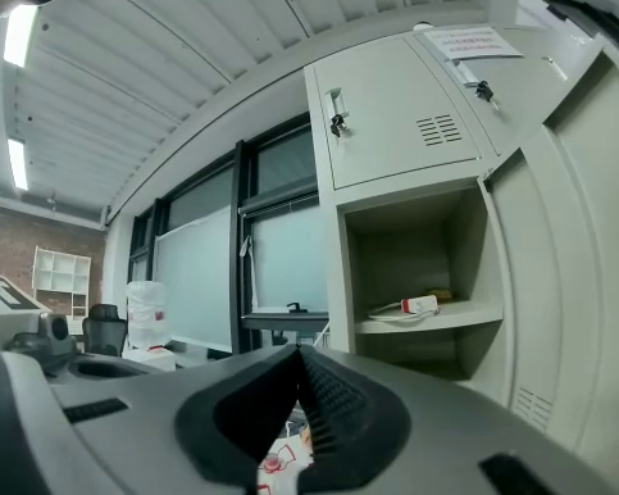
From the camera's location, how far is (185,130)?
61.71 inches

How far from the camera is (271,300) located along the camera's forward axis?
1.28m

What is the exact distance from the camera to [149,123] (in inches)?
56.72

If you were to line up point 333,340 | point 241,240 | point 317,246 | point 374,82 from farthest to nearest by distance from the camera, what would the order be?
1. point 241,240
2. point 317,246
3. point 374,82
4. point 333,340

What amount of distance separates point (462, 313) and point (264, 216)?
1344mm

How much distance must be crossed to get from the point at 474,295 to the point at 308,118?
63.69 inches

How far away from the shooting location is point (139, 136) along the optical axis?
1.54m

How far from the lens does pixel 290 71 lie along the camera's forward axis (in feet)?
3.66

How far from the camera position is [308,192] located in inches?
47.88

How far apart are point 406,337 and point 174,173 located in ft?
8.61

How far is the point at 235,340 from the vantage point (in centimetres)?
125.3

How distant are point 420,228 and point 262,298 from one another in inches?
42.74

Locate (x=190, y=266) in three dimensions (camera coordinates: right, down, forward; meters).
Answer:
(-1.185, 0.183, 1.731)

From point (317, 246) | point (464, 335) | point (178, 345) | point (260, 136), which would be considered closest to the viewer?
point (464, 335)

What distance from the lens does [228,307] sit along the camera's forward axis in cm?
140.7

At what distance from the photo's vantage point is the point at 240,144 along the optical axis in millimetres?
1612

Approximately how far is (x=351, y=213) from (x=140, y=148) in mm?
2728

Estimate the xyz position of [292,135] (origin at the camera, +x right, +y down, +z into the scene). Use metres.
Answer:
(-0.137, -0.980, 1.556)

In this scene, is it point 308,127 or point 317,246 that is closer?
point 317,246

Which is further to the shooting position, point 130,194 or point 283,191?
point 130,194

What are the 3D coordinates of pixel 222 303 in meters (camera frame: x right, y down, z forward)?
(-0.703, 0.452, 1.447)

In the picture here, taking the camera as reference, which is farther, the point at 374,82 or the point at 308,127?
the point at 308,127

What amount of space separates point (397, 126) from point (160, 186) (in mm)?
2827
